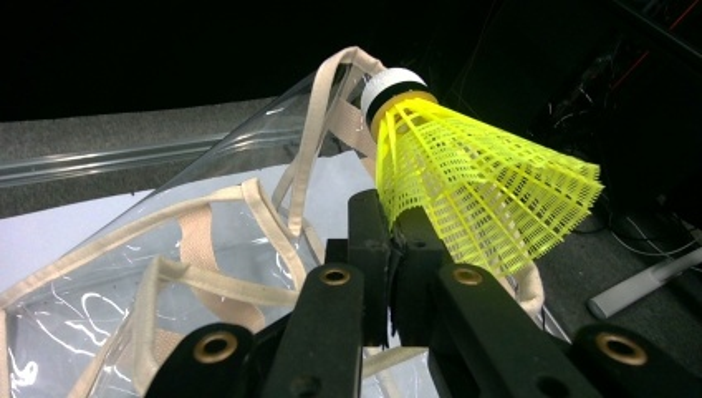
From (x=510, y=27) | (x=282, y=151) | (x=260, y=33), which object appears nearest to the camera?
(x=282, y=151)

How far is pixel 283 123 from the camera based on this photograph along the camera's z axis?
0.237 meters

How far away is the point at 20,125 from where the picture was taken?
1146 millimetres

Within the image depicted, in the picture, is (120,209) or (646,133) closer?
(120,209)

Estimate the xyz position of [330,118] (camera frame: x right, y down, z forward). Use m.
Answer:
(-0.014, -0.055, 0.248)

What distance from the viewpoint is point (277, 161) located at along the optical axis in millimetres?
254

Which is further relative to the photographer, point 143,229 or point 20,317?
point 20,317

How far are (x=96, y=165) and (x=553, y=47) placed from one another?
1.567m

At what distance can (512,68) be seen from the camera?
1.282 meters

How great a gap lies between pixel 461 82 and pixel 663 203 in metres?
1.029

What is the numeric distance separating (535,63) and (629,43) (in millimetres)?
393

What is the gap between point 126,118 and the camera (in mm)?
1260

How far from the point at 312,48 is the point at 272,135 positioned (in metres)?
0.967

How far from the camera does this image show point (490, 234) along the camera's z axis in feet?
0.423

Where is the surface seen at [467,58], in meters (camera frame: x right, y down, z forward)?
(0.404, -0.481, 1.235)

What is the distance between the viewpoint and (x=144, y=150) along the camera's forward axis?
3.952 ft

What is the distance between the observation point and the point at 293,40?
1.069 m

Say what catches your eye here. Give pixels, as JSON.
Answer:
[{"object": "shuttlecock", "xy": [472, 181]}]
